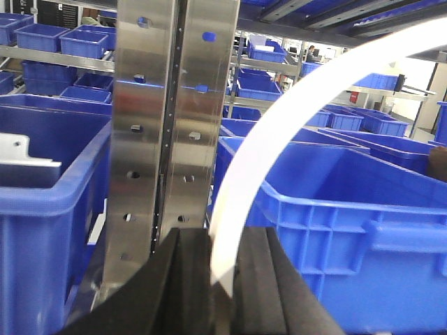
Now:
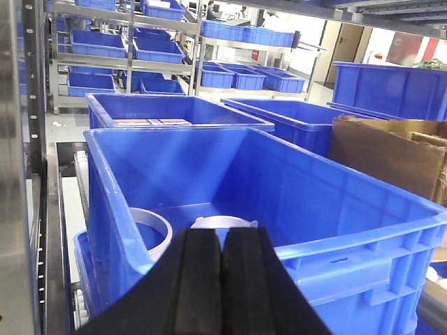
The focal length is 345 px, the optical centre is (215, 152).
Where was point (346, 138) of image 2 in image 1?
[442, 166]
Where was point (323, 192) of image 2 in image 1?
[411, 199]
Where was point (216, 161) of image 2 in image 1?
[314, 174]
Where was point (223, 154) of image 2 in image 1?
[320, 168]
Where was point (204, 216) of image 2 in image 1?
hidden
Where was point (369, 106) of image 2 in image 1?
out of view
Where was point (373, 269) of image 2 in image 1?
[444, 237]
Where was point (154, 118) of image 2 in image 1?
hidden
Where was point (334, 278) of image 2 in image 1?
[410, 234]
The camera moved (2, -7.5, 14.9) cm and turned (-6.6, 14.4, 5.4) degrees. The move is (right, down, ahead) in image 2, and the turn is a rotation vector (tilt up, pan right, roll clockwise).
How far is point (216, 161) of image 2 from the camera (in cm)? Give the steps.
Same point in image 1: (314, 174)
Lens distortion: small
With the camera's turn undone = (314, 174) rotated by (6.6, -14.4, -5.4) degrees = (224, 129)
Disparity in y = 129 - 161 = -32 px
Pixels from centre = 129 - 152 = -23 px
Depth = (focal length * move down - pixels from centre * move ahead) / disparity = (345 * (-7.5) - (-23) * 14.9) / (-32) = (-2587.5 - (-342.7)) / (-32) = -2244.8 / (-32) = 70.2 cm
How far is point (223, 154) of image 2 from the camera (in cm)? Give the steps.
Same point in image 1: (320, 168)
Lens distortion: small
With the camera's turn undone = (320, 168) rotated by (6.6, -14.4, -5.4) degrees = (230, 123)
Disparity in y = 123 - 154 = -31 px
Pixels from centre = 123 - 152 = -29 px
Depth = (focal length * move down - pixels from centre * move ahead) / disparity = (345 * (-7.5) - (-29) * 14.9) / (-31) = (-2587.5 - (-432.1)) / (-31) = -2155.4 / (-31) = 69.5 cm
